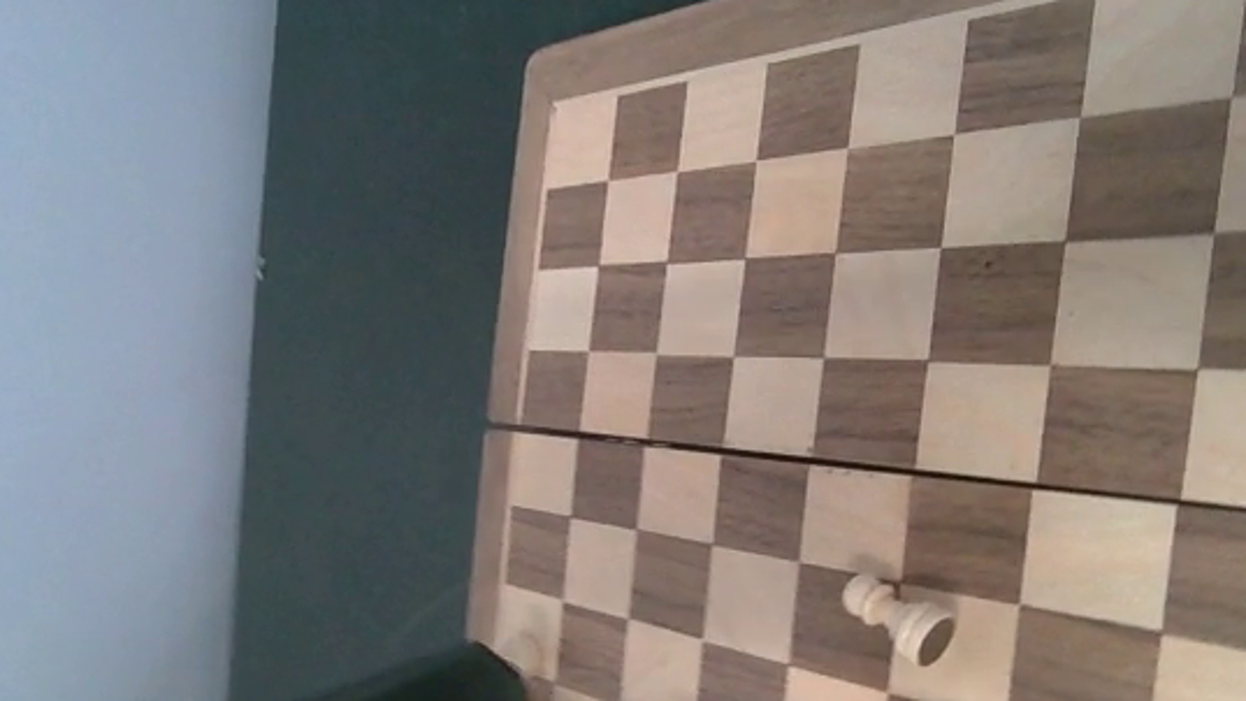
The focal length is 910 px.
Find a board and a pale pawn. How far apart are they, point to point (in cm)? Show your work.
Board: at (936, 263), depth ≈ 23.6 cm
Pale pawn: at (919, 627), depth ≈ 22.8 cm
Gap in the image plane ≈ 9.4 cm
Depth gap = 23.6 − 22.8 = 0.8 cm
Distance = √(gap in the image plane² + depth gap²) = √(9.4² + 0.8²) = 9.4 cm
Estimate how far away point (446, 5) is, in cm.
42.4
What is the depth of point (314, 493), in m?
0.485
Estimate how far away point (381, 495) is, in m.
0.442
